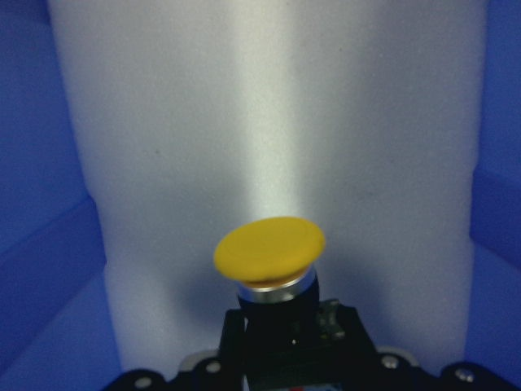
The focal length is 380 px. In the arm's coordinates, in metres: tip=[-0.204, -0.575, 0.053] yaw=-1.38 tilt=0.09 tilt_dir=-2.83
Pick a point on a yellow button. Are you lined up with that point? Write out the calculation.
Yellow button: at (266, 250)
Going straight down, the gripper lands at: (289, 331)
Offset right in the image ≈ -0.009 m
Offset up in the image ≈ 0.041 m
Image right, in the arm's axes = (cos(yaw), sin(yaw)) = (cos(-1.38), sin(-1.38)) = (0.190, -0.982)
Image up, in the arm's axes = (-sin(yaw), cos(yaw)) = (0.982, 0.190)
Move = offset right * image right + offset up * image up = -0.009 * (0.190, -0.982) + 0.041 * (0.982, 0.190) = (0.039, 0.017) m
Goal = tip + move = (-0.204, -0.575) + (0.039, 0.017) = (-0.165, -0.558) m
Length of the move = sqrt(0.039^2 + 0.017^2) = 0.043 m
Lined up (within 0.02 m)? 0.043 >= 0.02, so no
